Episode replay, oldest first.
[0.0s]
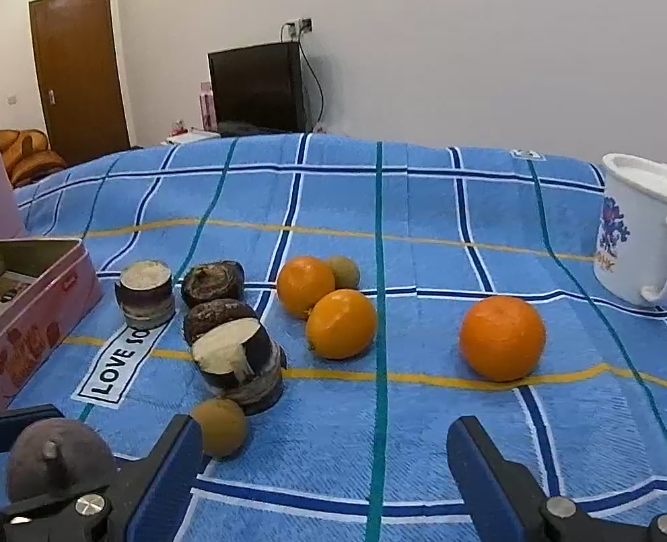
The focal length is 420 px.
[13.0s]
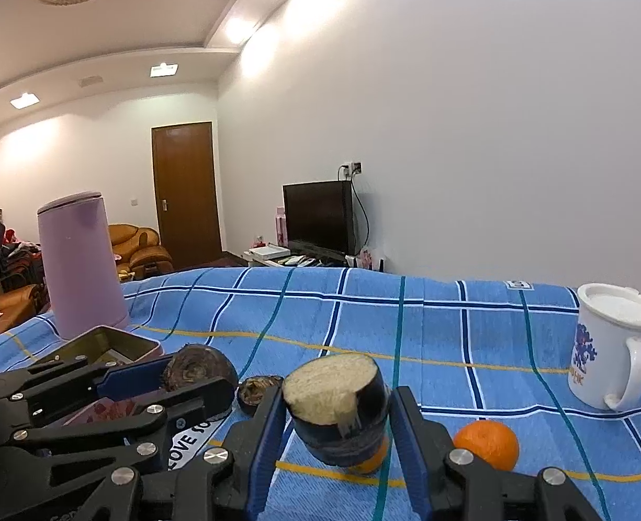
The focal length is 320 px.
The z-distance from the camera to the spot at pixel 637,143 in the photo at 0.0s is 0.894 meters.
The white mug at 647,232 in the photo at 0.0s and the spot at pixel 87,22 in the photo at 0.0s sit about 4.730 meters from each other.
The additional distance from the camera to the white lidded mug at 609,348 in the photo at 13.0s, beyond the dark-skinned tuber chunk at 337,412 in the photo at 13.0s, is 0.083 meters.
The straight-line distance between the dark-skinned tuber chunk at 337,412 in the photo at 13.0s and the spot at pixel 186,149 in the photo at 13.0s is 4.693 meters.
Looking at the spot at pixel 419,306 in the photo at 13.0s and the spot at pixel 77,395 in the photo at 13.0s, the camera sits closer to the spot at pixel 77,395 in the photo at 13.0s.
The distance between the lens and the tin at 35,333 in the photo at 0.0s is 0.215 meters.
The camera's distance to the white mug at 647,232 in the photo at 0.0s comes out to 0.229 meters.
